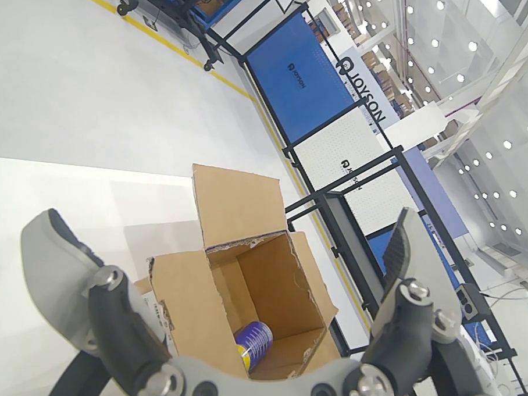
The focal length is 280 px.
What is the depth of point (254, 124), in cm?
322.8
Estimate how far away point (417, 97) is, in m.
5.23
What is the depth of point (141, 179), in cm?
56.1
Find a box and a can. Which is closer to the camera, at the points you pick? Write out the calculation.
Box: at (254, 270), depth ≈ 67.4 cm
Can: at (254, 338), depth ≈ 52.4 cm
Compare the depths: 52.4 < 67.4
Closer: can
